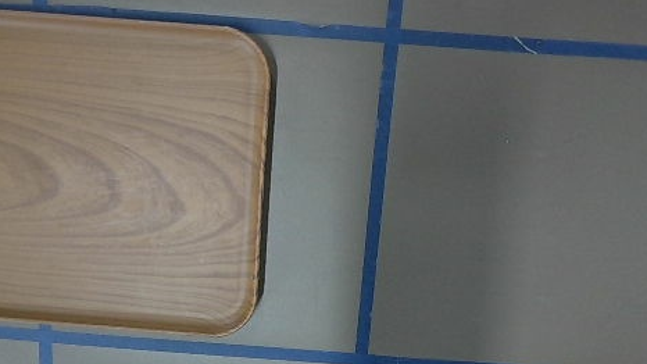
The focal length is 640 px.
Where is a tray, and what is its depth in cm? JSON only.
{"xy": [65, 164], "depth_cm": 46.6}
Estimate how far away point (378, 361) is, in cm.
49.5
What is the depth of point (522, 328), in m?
0.487
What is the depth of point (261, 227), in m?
0.473
